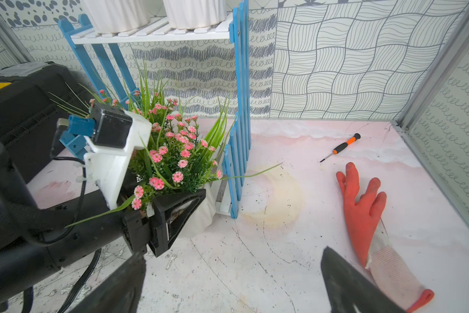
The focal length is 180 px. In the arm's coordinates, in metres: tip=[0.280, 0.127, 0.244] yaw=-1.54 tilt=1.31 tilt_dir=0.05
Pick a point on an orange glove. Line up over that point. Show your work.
Orange glove: at (362, 206)
Going straight down, the gripper lands: below the image
Offset right in the image ≈ 0.220 m
Offset up in the image ≈ 0.151 m
Image right, in the arm's axes = (cos(yaw), sin(yaw)) = (cos(-1.54), sin(-1.54)) = (0.031, -1.000)
Image up, in the arm's axes = (-sin(yaw), cos(yaw)) = (1.000, 0.031)
Move = offset right · image right + offset up · image up = 0.220 · (0.031, -1.000) + 0.151 · (1.000, 0.031) = (0.158, -0.215) m
Target = tip + move = (0.280, 0.127) + (0.158, -0.215) = (0.438, -0.088) m
Distance to move = √(0.158² + (-0.215)²) = 0.267 m
Lined up already (within 0.02 m)? 0.267 ≥ 0.02, so no
